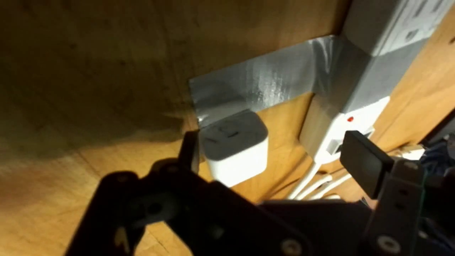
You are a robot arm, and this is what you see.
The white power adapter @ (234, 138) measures 4cm across.
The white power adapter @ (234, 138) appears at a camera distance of 16cm.
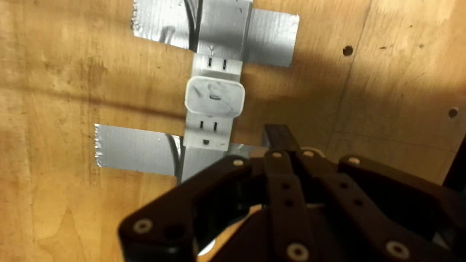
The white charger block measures 3cm across.
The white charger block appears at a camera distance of 19cm.
